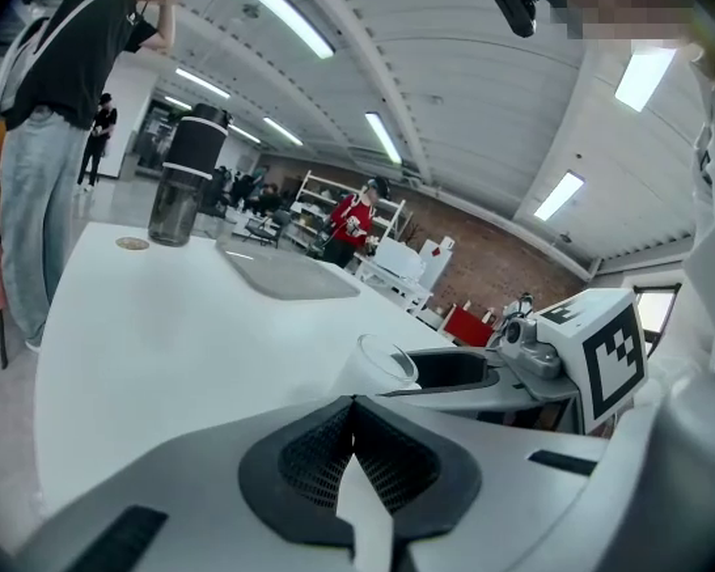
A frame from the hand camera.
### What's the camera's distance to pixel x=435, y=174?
377.7 centimetres.

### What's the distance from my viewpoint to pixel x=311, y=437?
6.7 centimetres.

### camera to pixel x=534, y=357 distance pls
10.1 centimetres.

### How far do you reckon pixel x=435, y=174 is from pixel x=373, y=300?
426.7 centimetres.

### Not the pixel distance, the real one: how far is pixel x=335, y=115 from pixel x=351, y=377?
468.9 centimetres.

